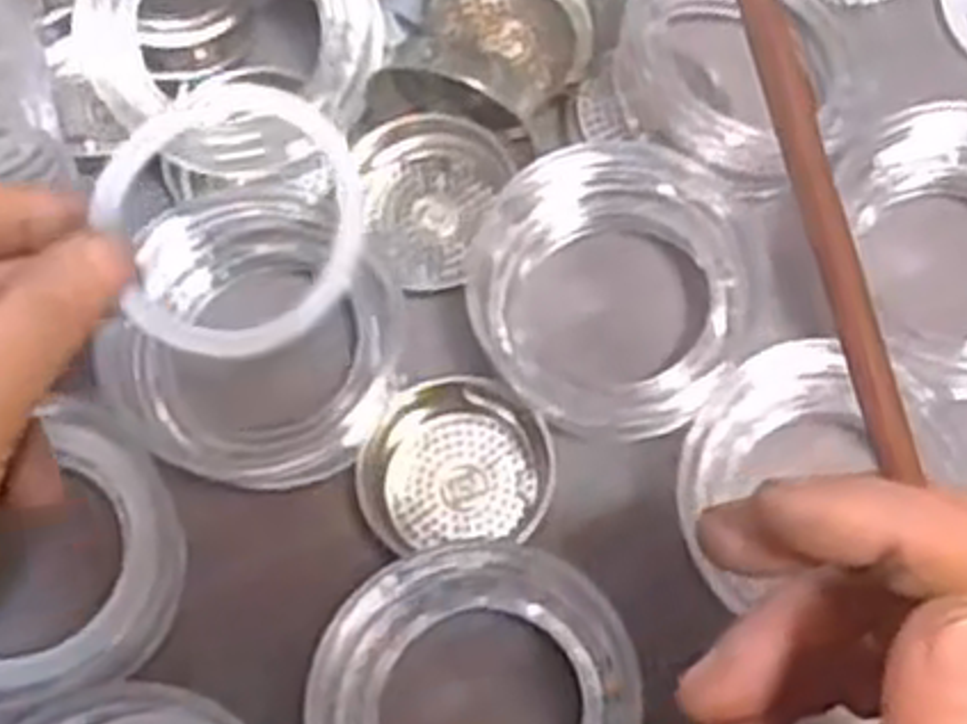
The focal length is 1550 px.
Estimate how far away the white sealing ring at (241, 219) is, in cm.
33.0
